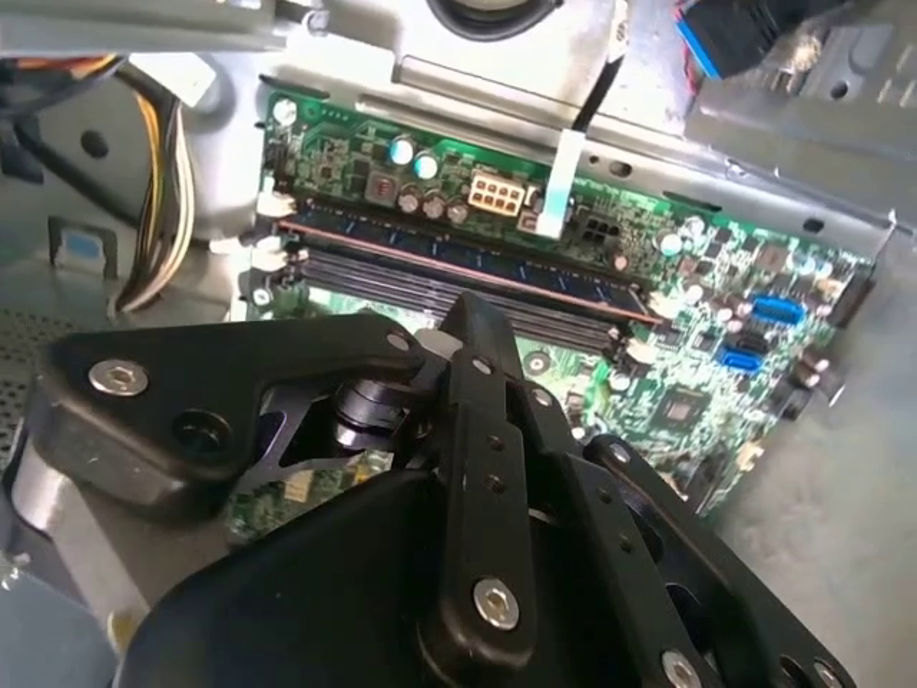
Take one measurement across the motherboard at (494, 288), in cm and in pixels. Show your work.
True size ≈ 23.7 cm
Endpoints: (273, 222), (839, 392)
Size in the image = √((839 − 273)² + (392 − 222)²) = 591 px
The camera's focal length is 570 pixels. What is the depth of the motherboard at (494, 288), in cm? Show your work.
Distance from the camera = focal length × true size ÷ size in the image = 570 × 23.7 ÷ 591 = 22.9 cm
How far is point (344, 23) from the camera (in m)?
0.199
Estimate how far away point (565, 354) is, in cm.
24.7
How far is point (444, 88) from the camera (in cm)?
20.9
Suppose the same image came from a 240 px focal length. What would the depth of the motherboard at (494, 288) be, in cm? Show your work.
Distance from the camera = focal length × true size ÷ size in the image = 240 × 23.7 ÷ 591 = 9.6 cm
